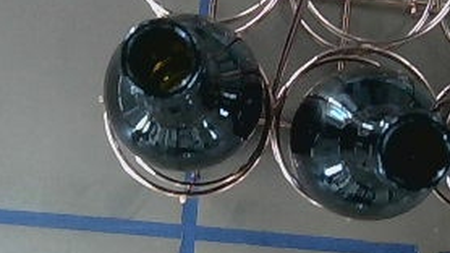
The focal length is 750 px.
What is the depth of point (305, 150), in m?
0.34
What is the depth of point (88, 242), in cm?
49.2
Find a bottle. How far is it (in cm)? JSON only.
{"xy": [186, 88], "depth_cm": 23.6}
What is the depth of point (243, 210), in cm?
49.4
